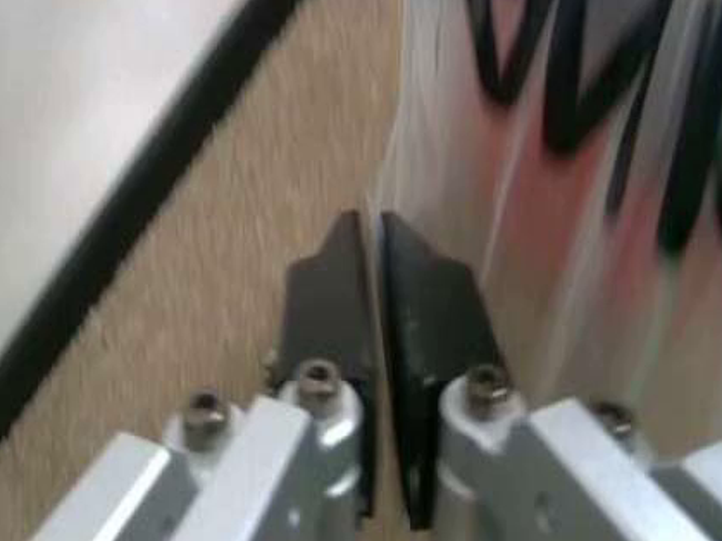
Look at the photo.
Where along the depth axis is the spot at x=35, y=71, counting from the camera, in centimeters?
Around 33.7cm

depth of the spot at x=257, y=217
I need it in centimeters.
Around 45.0cm

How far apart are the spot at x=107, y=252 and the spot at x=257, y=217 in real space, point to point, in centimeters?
Around 12.8cm

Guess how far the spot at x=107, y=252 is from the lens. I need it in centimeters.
Around 45.1cm

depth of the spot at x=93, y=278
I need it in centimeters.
Around 45.2cm

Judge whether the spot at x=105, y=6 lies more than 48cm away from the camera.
No

